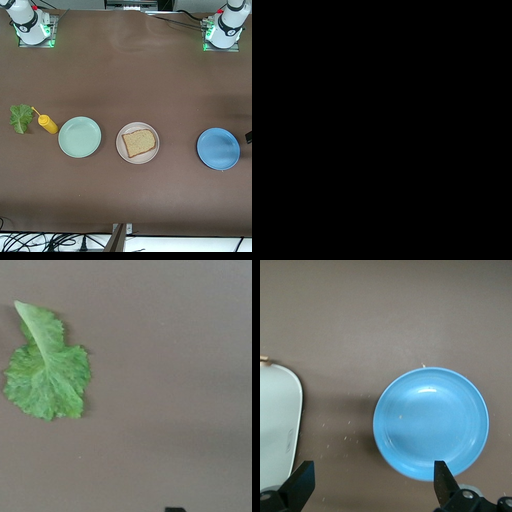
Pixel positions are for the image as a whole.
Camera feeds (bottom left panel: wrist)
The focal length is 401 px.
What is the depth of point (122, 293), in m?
0.513
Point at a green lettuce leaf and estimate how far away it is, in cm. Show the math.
Position in the image: (47, 371)
Edges: (40, 419), (56, 315)
Span in the image = √((56 − 40)² + (419 − 315)²) = 105 px
Real span ≈ 14.4 cm
Distance = focal length × real span / span in the image = 401 × 14.4 / 105 = 55.0 cm
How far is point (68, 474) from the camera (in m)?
0.581
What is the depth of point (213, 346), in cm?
52.3
